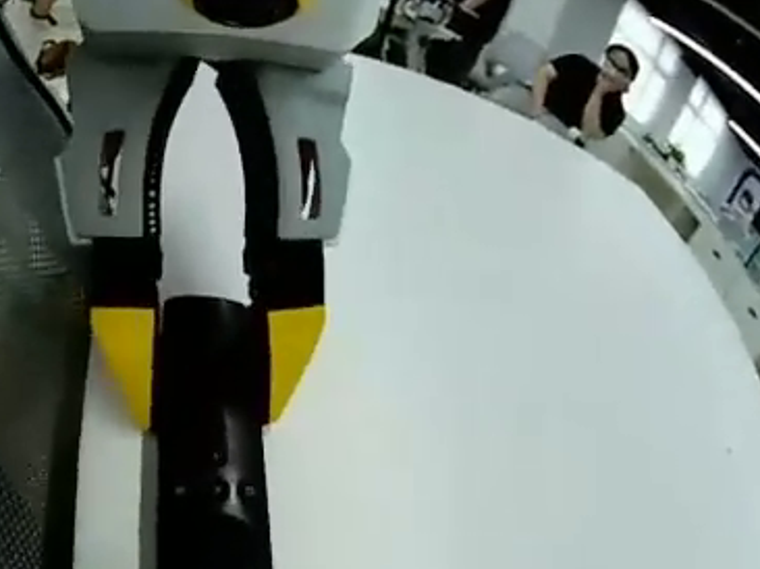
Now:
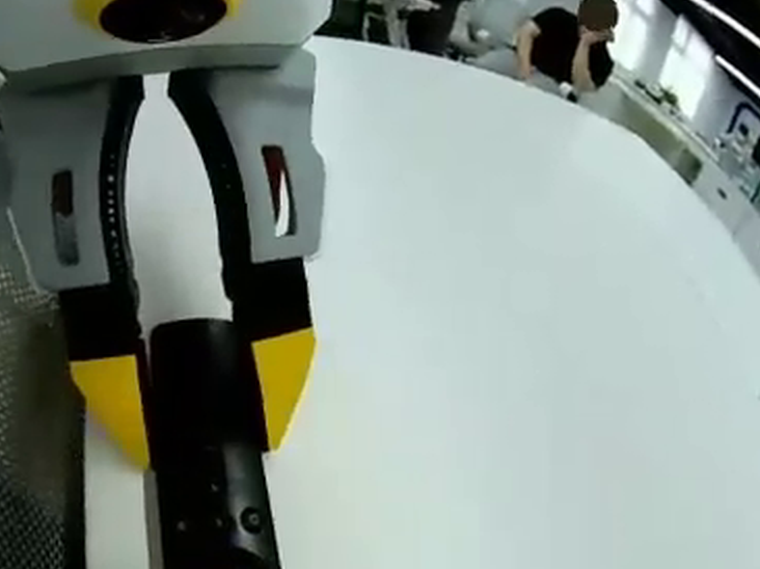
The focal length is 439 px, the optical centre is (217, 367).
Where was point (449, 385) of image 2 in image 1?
[443, 390]
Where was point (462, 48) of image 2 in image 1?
[477, 82]
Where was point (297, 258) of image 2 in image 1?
[318, 240]
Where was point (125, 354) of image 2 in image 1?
[145, 307]
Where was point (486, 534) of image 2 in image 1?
[468, 535]
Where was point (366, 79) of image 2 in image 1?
[389, 97]
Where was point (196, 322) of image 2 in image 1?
[207, 299]
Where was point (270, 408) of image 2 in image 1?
[276, 379]
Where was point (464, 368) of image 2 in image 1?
[457, 377]
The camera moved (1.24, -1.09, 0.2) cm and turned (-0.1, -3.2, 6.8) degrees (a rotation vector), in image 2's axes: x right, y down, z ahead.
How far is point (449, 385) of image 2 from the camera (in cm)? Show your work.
Same point in image 1: (443, 390)
Lens distortion: too large to triangulate
Depth ≈ 18.3 cm
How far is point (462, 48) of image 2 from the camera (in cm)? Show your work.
Same point in image 1: (477, 82)
Lens distortion: too large to triangulate
Depth ≈ 149.7 cm
